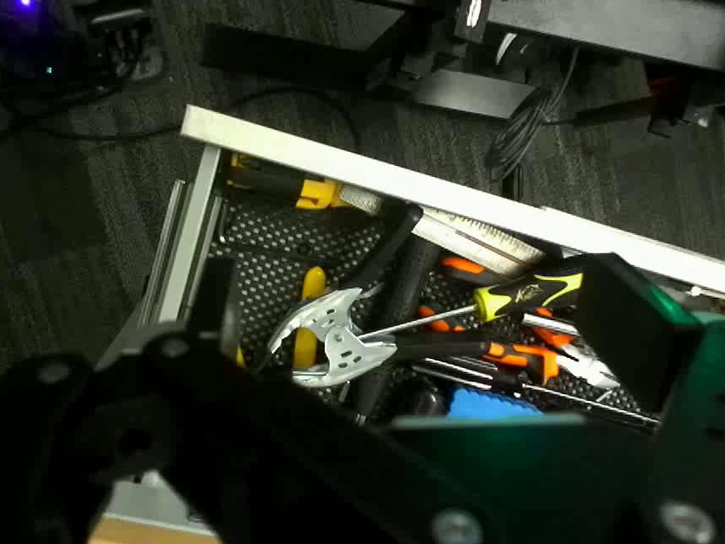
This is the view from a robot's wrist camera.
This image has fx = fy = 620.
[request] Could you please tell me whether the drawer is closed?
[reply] No, it is open.
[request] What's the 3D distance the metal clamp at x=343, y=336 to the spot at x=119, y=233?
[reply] Measured point to point, the metal clamp at x=343, y=336 and the spot at x=119, y=233 are 92 centimetres apart.
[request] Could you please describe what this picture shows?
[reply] An open drawer holding assorted hand tools is seen from above over a dark carpeted floor, with dark gripper parts in the foreground.
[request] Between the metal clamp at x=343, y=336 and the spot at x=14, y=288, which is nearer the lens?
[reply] In this photo, of the spot at x=14, y=288 and the metal clamp at x=343, y=336, the one closer to the camera is the metal clamp at x=343, y=336.
